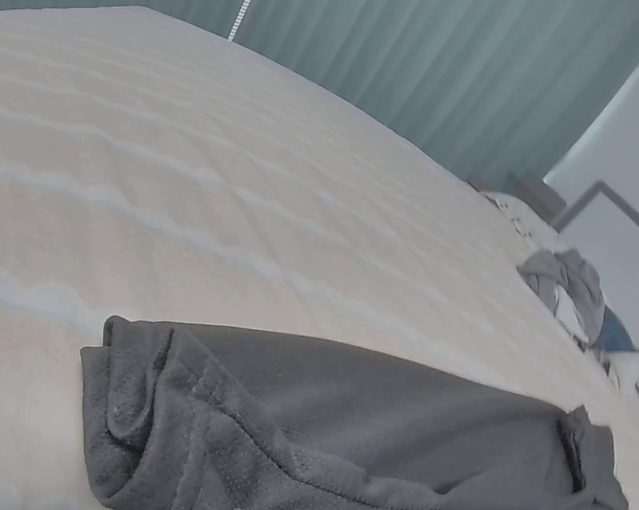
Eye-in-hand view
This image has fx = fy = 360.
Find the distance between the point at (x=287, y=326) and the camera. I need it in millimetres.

It's roughly 181 mm from the lens.

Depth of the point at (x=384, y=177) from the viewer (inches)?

I'd estimate 23 in.

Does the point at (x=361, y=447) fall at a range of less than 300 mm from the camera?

yes

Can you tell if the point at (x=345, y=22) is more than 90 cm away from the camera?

yes

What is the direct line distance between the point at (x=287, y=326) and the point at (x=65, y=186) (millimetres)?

The distance is about 142 mm.

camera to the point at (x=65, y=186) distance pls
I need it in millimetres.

Close to 162 mm.

